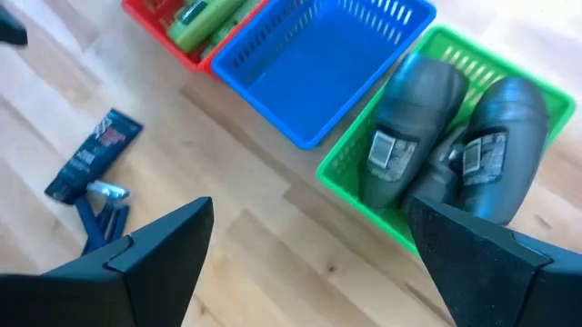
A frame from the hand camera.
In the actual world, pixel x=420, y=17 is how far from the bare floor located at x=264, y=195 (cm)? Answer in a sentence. The real-world distance between pixel x=420, y=17 and the bare floor located at x=264, y=195 is approximately 20.0cm.
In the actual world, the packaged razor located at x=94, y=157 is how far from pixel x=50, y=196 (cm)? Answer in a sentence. The real-world distance between the packaged razor located at x=94, y=157 and pixel x=50, y=196 is approximately 5.1cm.
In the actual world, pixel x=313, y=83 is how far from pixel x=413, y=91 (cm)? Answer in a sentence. The real-world distance between pixel x=313, y=83 and pixel x=413, y=91 is approximately 11.7cm.
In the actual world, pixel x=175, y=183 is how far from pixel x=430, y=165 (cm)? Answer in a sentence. The real-world distance between pixel x=175, y=183 and pixel x=430, y=165 is approximately 22.8cm.
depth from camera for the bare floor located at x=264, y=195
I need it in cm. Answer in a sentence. The camera is separated from the bare floor located at x=264, y=195 by 27.4cm.
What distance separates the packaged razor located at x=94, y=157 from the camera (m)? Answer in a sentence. Along the camera's viewing axis, the packaged razor located at x=94, y=157 is 0.287m out.
